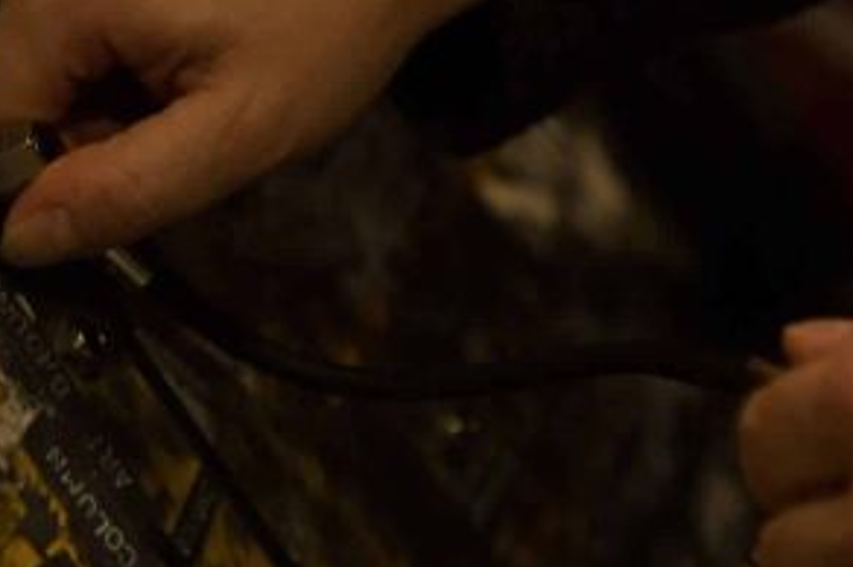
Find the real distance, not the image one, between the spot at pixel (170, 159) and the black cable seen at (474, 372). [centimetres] around 10.2 cm
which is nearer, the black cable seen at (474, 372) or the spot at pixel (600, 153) the black cable seen at (474, 372)
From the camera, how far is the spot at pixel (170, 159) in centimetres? around 70.6 cm
